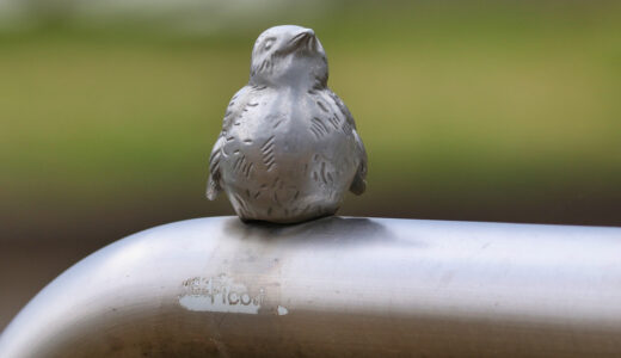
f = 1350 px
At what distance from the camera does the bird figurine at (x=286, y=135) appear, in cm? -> Close to 45.1 cm.
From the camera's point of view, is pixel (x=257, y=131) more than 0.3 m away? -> yes
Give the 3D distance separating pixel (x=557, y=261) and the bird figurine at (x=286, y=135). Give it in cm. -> ~9.8 cm
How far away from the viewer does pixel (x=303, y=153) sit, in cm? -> Depth: 45.2 cm.
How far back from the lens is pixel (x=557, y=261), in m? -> 0.430 m.
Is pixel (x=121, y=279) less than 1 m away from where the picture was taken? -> yes
